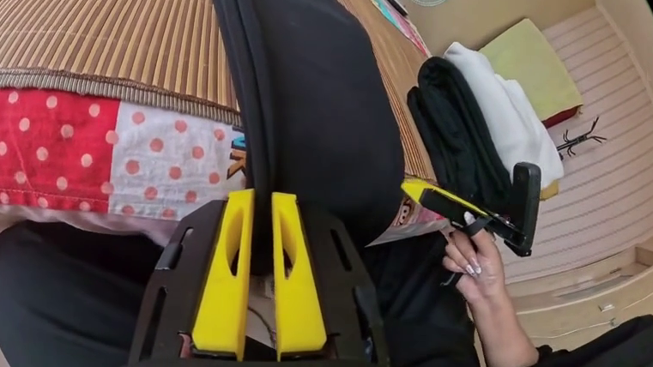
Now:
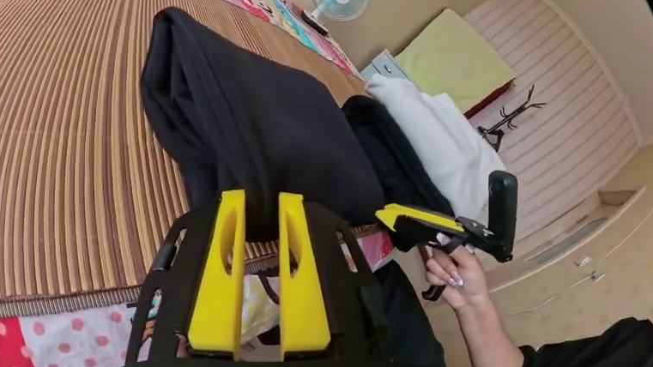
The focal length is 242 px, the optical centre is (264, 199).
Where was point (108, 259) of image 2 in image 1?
[224, 87]
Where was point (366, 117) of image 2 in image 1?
[443, 79]
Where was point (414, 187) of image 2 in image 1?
[478, 152]
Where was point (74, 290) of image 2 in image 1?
[188, 95]
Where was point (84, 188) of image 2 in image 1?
[210, 35]
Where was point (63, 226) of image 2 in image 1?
[189, 51]
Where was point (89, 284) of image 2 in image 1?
[204, 96]
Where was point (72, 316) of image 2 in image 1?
[178, 117]
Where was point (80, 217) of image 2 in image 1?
[205, 51]
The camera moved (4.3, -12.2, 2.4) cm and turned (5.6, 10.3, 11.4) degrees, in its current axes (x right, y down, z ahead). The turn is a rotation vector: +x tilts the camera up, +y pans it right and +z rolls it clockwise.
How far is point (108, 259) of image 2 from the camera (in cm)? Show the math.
In image 1: (224, 87)
Lens distortion: too large to triangulate
Depth ≈ 18.2 cm
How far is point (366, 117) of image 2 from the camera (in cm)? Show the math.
In image 1: (443, 79)
Lens distortion: too large to triangulate
Depth ≈ 53.6 cm
